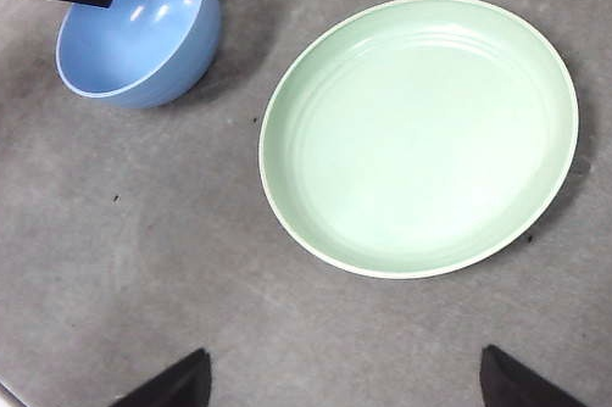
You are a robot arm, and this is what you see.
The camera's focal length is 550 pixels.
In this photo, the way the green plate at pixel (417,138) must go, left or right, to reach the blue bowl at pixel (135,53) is left.
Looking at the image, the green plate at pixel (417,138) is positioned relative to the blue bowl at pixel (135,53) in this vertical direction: down.
